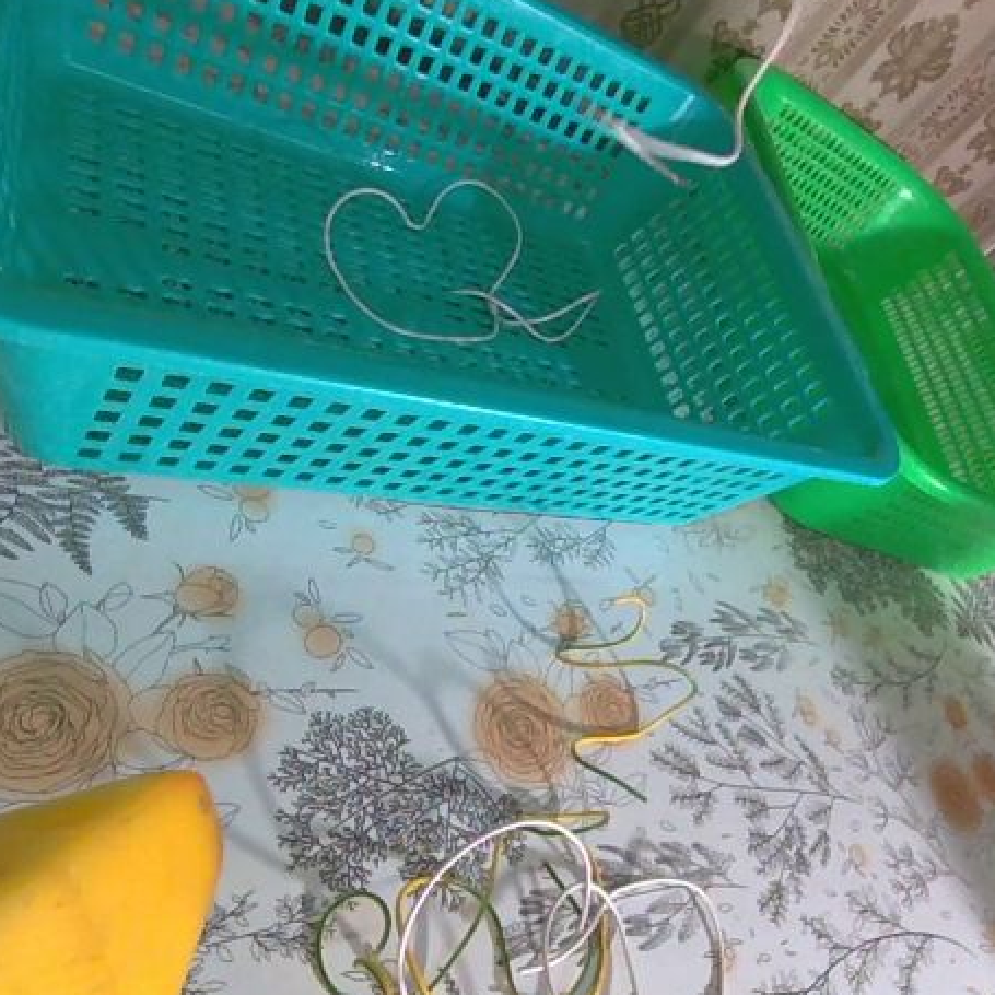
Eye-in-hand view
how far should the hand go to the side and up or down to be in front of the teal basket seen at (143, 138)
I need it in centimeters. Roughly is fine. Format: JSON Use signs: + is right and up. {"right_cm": -20, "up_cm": 5}
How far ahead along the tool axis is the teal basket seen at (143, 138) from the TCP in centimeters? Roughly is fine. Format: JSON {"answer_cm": 30}
